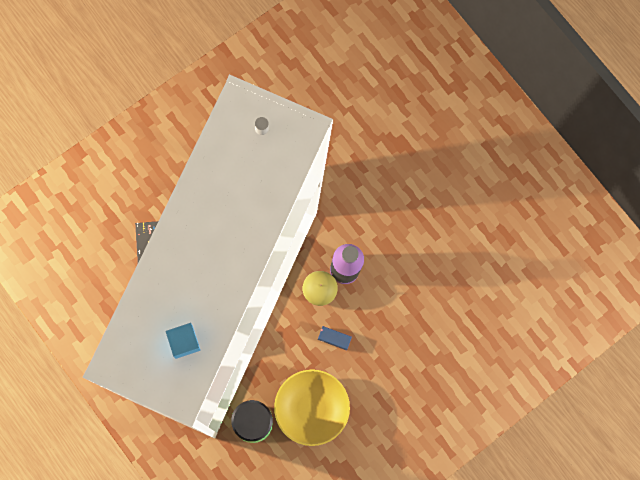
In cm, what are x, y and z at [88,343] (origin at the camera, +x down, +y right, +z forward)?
(19.8, -44.3, 205.6)

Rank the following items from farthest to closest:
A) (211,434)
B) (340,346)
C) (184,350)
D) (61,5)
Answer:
(61,5) → (340,346) → (211,434) → (184,350)

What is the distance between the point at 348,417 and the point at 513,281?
0.43 metres

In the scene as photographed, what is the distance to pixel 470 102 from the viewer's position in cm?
219.1

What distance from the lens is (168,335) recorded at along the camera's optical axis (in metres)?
1.44

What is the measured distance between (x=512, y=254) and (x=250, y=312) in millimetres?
613

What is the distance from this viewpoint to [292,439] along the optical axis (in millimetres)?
1994

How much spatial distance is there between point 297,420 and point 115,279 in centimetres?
44.5

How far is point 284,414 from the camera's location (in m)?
2.03

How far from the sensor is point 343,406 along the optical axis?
2029mm

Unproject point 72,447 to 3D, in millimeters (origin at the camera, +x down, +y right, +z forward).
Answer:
(538, -642, 2784)

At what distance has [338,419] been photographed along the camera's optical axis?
2030 millimetres

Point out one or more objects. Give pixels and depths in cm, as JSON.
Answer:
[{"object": "can", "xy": [252, 421], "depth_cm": 193.0}, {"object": "bottle", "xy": [346, 263], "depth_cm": 197.1}]

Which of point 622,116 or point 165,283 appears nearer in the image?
point 165,283

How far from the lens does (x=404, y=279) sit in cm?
210.8

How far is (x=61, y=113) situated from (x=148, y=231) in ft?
3.37

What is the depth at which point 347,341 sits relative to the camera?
2055mm

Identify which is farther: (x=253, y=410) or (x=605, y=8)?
(x=605, y=8)
